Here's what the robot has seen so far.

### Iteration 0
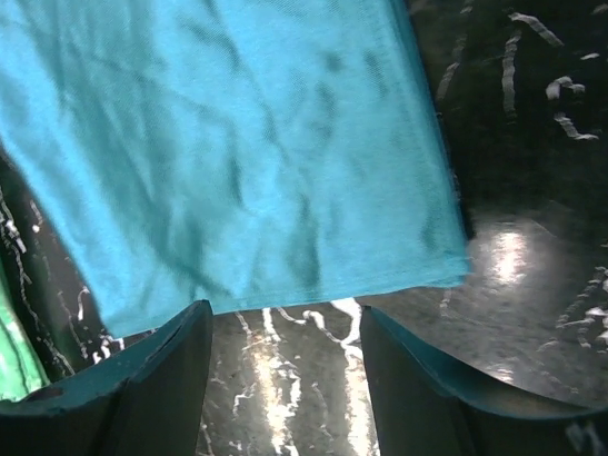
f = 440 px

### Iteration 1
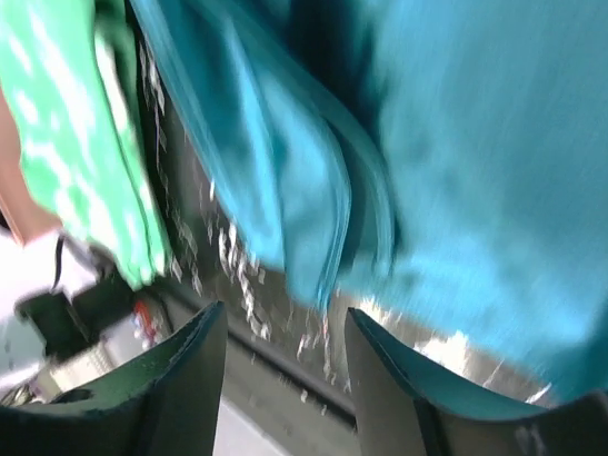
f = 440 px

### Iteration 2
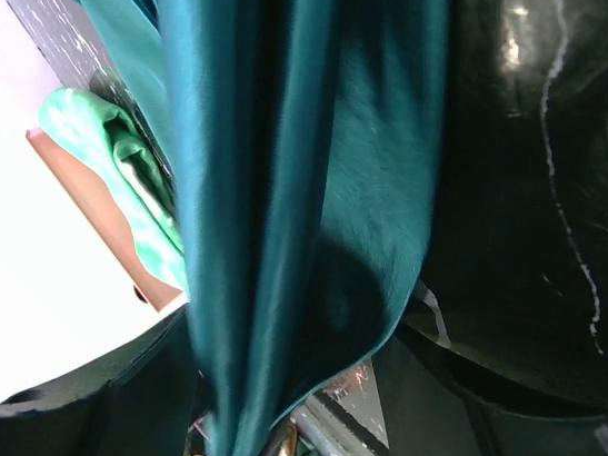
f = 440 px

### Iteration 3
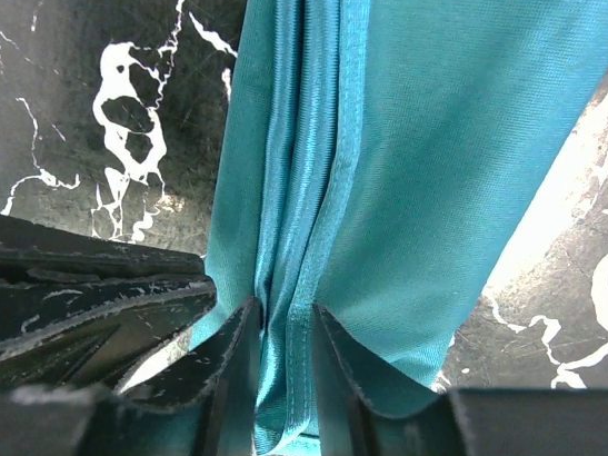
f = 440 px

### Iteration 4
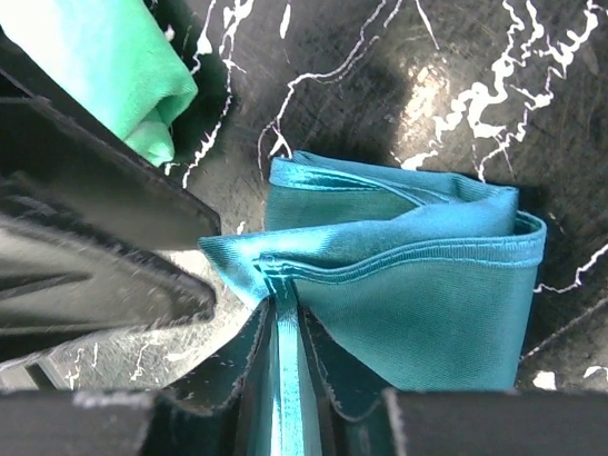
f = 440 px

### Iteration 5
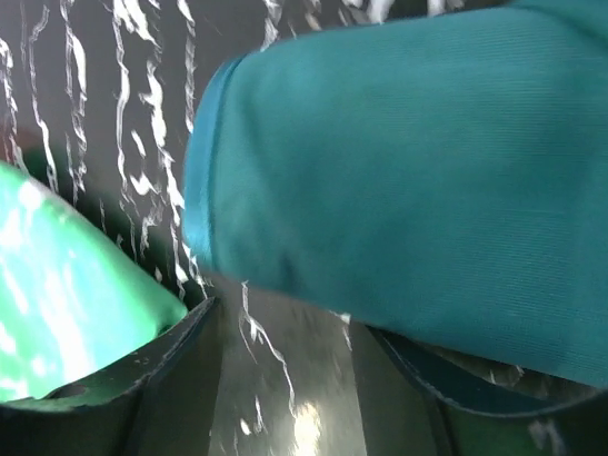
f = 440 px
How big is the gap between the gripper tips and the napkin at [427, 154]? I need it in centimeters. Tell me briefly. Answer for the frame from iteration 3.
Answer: The napkin at [427, 154] is 7.0cm away.
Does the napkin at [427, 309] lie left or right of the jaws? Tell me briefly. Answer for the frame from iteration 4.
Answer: I'm going with right.
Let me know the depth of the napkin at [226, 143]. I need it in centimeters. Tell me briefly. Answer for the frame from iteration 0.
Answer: The camera is 20.5cm from the napkin at [226, 143].
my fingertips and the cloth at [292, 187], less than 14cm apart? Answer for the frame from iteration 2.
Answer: yes
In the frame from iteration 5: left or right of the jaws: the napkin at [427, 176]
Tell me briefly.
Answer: Right, judging by the image.
